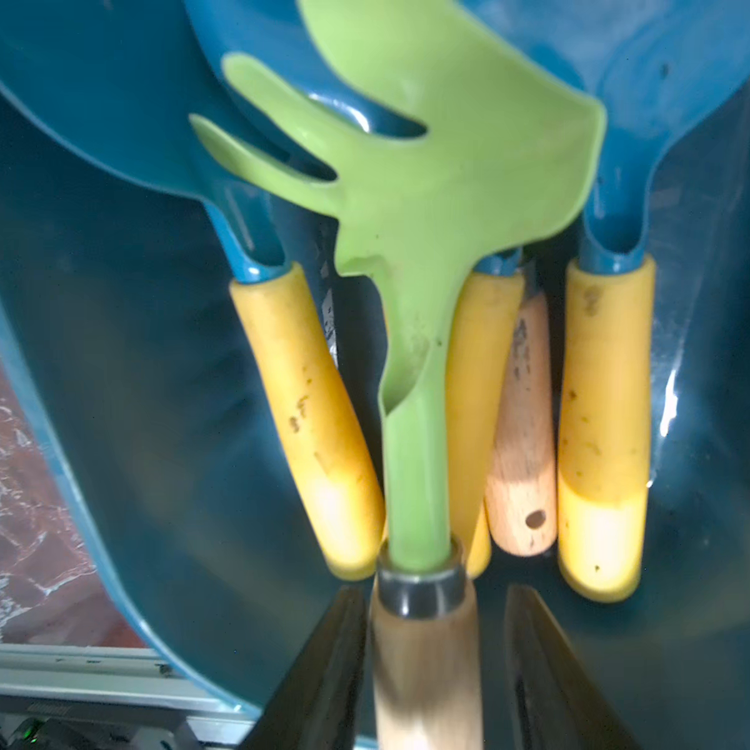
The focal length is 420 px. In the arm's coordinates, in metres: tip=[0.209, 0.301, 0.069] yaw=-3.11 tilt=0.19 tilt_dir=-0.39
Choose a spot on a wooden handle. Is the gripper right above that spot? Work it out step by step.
Wooden handle: pixel (520, 482)
Where the gripper would land: (464, 457)
Gap right in the picture: about 0.018 m
Gap up in the picture: about 0.010 m (measured in the arm's xy plane; from this camera angle, the point appears below the landing spot)
Picture right, in the arm's axes = (cos(yaw), sin(yaw)) = (cos(-3.11), sin(-3.11)) = (-1.000, -0.032)
Picture up, in the arm's axes = (-sin(yaw), cos(yaw)) = (0.032, -1.000)
Move = gap right * picture right + gap up * picture up = 0.018 * (-1.000, -0.032) + 0.010 * (0.032, -1.000) = (-0.018, -0.011) m
Goal = tip + move = (0.209, 0.301) + (-0.018, -0.011) = (0.191, 0.290) m
Distance to move = sqrt((-0.018)^2 + (-0.011)^2) = 0.021 m
Lined up (within 0.02 m)? 0.021 >= 0.02, so no
